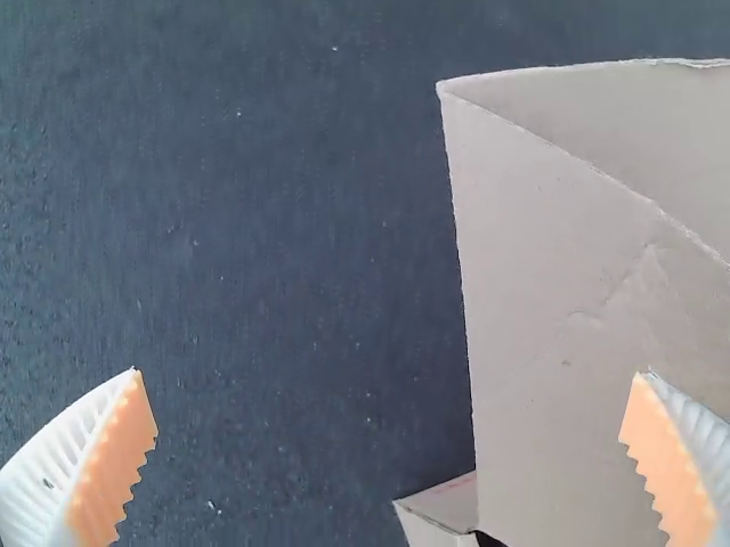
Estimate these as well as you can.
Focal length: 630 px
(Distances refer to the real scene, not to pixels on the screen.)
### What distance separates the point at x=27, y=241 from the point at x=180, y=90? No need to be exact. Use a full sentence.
The distance separating the point at x=27, y=241 and the point at x=180, y=90 is roughly 104 millimetres.

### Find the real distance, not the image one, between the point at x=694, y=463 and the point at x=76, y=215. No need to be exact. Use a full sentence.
The straight-line distance between the point at x=694, y=463 and the point at x=76, y=215 is 258 millimetres.

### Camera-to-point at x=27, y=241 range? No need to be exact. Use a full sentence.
Judging by eye, the point at x=27, y=241 is 242 millimetres from the camera.

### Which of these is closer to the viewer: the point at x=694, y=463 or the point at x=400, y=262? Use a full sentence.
Of the two, the point at x=694, y=463 and the point at x=400, y=262, the one nearest the camera is the point at x=694, y=463.

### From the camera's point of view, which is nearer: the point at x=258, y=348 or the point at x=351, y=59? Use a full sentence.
Between the point at x=258, y=348 and the point at x=351, y=59, the lens is nearest to the point at x=258, y=348.

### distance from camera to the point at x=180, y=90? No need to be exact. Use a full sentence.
Looking through the camera, the point at x=180, y=90 is about 276 millimetres away.

